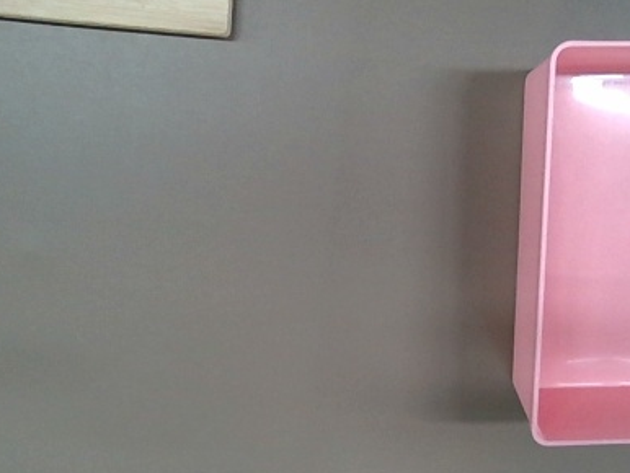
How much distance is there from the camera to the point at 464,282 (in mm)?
590

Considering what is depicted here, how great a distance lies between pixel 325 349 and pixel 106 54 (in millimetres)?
331

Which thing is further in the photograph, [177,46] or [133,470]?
[133,470]

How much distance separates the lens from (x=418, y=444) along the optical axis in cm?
61.5

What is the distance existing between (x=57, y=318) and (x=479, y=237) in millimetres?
406

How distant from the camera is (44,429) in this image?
2.073 feet

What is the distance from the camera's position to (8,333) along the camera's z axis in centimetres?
61.9

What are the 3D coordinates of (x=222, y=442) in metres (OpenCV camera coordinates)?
(-0.091, 0.206, 0.625)

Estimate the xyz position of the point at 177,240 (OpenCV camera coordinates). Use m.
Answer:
(-0.127, 0.004, 0.597)

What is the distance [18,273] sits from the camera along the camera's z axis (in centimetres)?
61.0

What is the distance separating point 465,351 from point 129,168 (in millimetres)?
358

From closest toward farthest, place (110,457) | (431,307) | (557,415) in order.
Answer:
1. (557,415)
2. (431,307)
3. (110,457)

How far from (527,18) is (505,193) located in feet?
0.504

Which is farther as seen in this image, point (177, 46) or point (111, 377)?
point (111, 377)

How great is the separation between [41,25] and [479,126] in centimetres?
39.4

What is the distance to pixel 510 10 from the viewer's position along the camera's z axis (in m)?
0.553

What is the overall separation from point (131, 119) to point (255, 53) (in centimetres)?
12.6

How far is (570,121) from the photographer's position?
1.843ft

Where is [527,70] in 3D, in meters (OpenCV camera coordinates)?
(0.190, -0.148, 0.560)

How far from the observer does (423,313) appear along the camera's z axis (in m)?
0.596

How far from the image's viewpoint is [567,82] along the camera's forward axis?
0.557 meters

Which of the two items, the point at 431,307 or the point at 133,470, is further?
the point at 133,470

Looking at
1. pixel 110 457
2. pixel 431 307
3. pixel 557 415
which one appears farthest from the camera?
pixel 110 457
